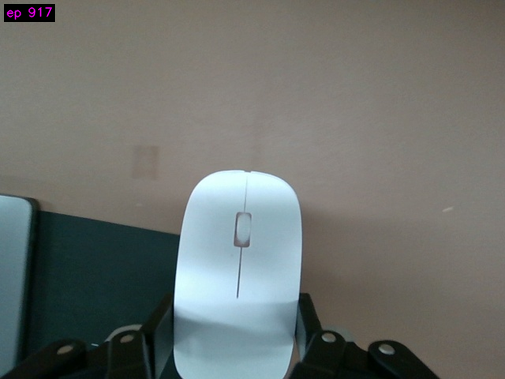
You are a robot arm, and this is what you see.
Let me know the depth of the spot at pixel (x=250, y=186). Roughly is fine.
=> 148mm
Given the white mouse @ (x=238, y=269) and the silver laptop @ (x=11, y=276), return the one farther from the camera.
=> the silver laptop
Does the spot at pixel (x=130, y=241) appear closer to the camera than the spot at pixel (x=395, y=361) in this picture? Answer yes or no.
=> no
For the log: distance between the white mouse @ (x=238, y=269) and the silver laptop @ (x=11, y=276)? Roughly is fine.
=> 243mm
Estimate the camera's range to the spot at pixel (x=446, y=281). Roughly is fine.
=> 263mm
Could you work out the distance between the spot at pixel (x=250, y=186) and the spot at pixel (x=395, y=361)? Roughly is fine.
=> 90mm
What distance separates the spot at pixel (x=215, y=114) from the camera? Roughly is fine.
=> 264mm
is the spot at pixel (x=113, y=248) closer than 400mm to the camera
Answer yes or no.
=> yes
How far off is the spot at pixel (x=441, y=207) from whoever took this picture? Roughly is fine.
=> 260mm
